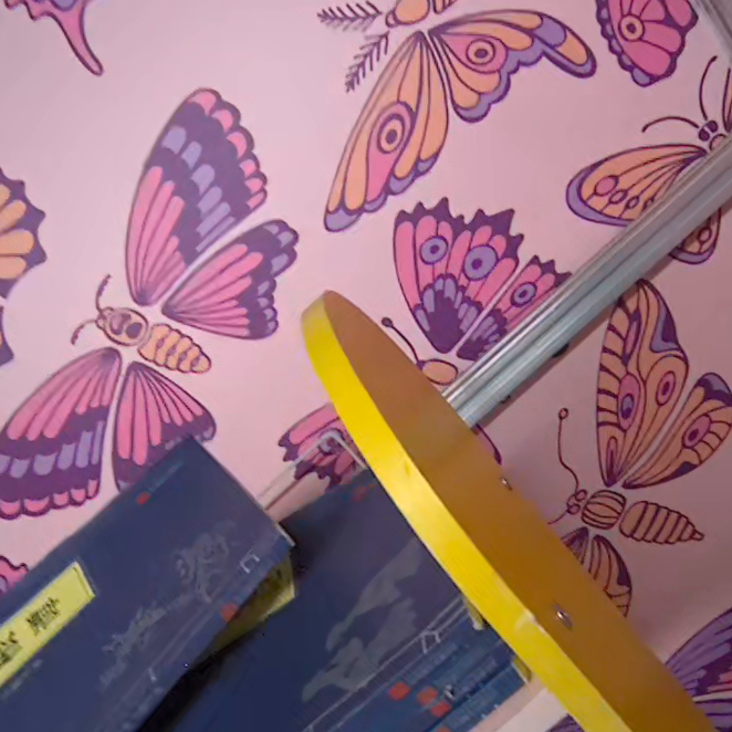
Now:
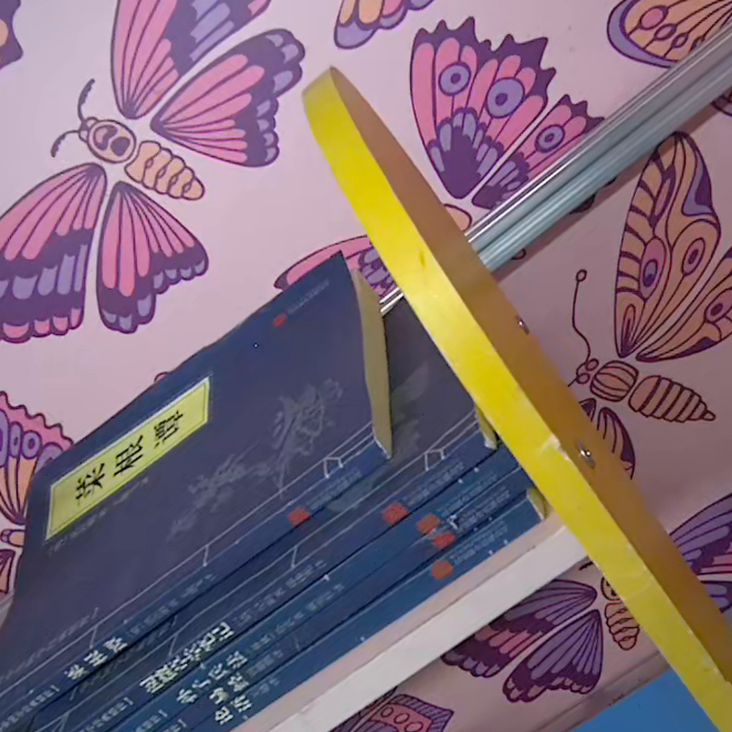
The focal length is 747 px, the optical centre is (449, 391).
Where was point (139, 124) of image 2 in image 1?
[151, 310]
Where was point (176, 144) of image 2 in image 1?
[184, 325]
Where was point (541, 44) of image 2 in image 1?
[508, 215]
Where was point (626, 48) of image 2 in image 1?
[585, 212]
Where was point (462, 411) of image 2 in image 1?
[450, 597]
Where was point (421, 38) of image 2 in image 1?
[402, 218]
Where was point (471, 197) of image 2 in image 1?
[456, 350]
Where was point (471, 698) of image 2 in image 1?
out of view
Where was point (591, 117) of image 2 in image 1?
[559, 273]
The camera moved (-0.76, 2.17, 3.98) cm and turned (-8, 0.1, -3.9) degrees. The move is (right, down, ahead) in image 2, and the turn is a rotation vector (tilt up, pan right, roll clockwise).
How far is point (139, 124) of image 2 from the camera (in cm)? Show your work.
In image 1: (151, 310)
Lens distortion: small, but non-square pixels can throw off triangulation
Depth by eye ≈ 53.3 cm
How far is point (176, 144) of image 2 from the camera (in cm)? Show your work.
In image 1: (184, 325)
Lens distortion: small, but non-square pixels can throw off triangulation
Depth by eye ≈ 53.9 cm
